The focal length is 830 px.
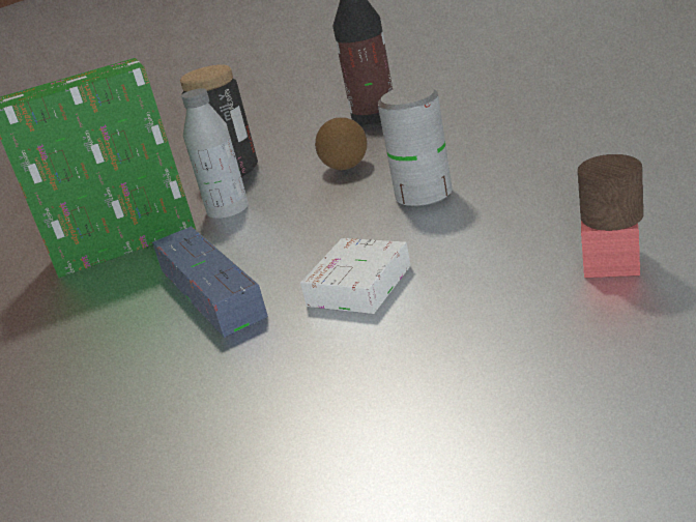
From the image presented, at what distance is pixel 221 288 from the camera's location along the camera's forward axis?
77.8 cm

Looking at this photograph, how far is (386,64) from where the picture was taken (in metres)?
1.182

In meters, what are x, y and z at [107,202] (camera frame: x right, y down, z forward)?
(-0.273, -0.066, 0.943)

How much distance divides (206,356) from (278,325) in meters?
0.071

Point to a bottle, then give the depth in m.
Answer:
(212, 156), 0.977 m

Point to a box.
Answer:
(356, 274)

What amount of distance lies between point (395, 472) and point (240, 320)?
0.256 metres

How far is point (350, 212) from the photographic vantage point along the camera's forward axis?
956 millimetres

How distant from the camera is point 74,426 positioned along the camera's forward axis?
2.288 feet

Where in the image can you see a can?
[415, 145]

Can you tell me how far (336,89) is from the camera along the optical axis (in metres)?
1.384

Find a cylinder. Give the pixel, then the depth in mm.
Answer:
[610,192], 692 mm

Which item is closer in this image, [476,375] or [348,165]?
[476,375]

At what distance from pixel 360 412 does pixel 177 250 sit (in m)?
0.324

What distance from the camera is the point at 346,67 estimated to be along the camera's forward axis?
3.851ft

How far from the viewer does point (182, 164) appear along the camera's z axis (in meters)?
1.211

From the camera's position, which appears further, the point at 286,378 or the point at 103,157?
the point at 103,157

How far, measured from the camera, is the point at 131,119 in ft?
3.014

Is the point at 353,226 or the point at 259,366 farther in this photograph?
the point at 353,226

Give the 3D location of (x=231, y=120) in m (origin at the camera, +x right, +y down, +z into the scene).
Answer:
(-0.152, -0.183, 1.082)

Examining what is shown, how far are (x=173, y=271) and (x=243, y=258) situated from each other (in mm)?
83
